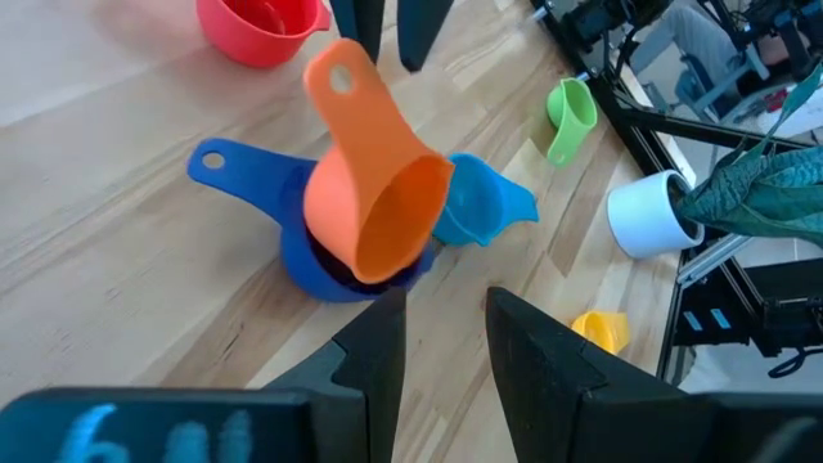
The gap between the jaw tips and the blue-violet cup at pixel (251, 174) is about 0.16 m.
